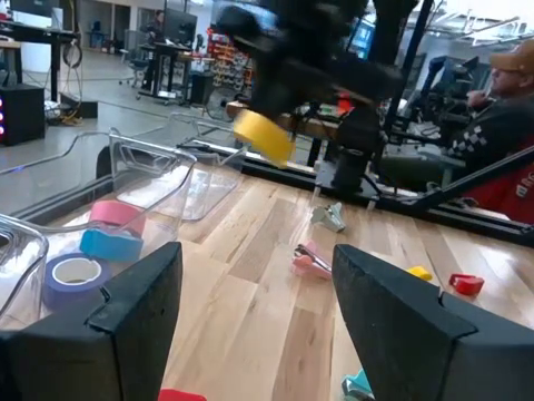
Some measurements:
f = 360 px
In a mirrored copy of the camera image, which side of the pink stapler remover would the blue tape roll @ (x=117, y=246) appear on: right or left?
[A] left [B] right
B
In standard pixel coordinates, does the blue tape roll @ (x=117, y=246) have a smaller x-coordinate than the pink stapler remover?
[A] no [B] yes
B
